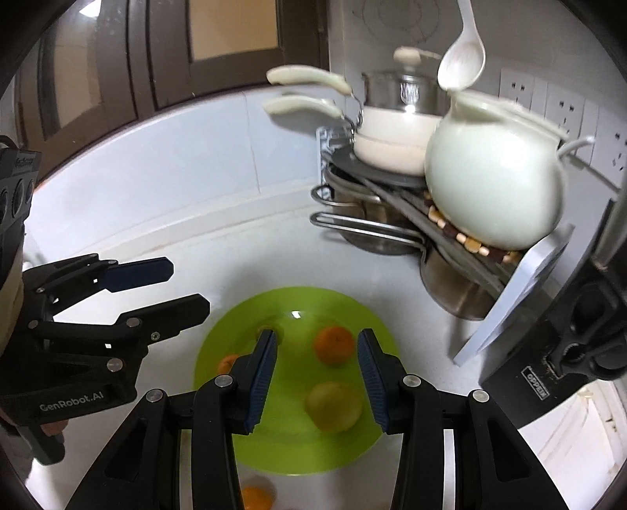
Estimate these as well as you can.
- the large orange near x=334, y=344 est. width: 0.04 m.
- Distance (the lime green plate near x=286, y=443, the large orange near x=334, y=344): 0.11 m.
